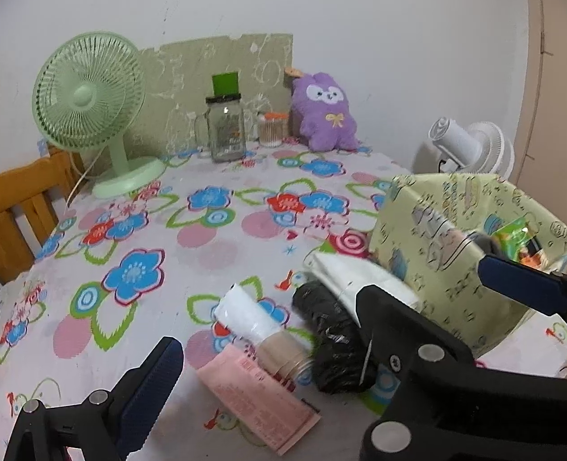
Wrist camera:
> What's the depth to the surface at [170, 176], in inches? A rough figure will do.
20
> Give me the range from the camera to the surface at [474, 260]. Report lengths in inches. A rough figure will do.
6
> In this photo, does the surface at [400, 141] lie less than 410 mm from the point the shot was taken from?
No
